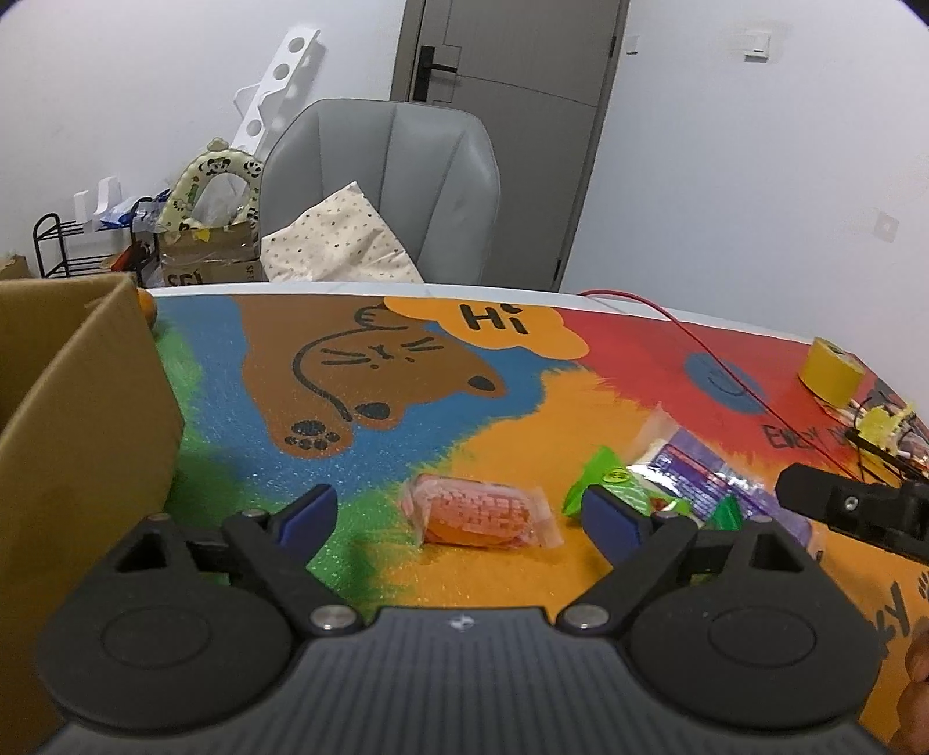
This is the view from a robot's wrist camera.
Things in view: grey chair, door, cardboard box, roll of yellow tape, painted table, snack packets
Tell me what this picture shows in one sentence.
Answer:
A black gripper reaches over a colourful painted table with a few wrapped packets on it, with a cardboard box to the left and a grey chair and door behind.
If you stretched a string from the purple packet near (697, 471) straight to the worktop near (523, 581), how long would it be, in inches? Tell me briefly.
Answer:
About 4.2 in apart.
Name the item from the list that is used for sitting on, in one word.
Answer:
Chair
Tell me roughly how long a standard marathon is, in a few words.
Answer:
About 42 kilometres
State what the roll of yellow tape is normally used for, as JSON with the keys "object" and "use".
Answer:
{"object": "roll of yellow tape", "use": "sticking or sealing things together"}
